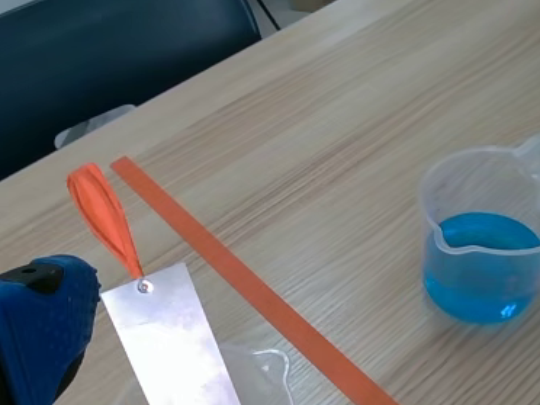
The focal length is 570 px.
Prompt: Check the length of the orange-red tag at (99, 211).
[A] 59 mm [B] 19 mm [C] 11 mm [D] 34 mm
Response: [A] 59 mm

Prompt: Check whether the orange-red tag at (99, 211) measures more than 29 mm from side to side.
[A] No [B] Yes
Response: [A] No

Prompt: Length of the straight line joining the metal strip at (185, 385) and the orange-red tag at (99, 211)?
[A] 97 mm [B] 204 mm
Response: [A] 97 mm

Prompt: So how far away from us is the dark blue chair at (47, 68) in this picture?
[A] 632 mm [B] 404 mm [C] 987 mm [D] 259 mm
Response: [A] 632 mm

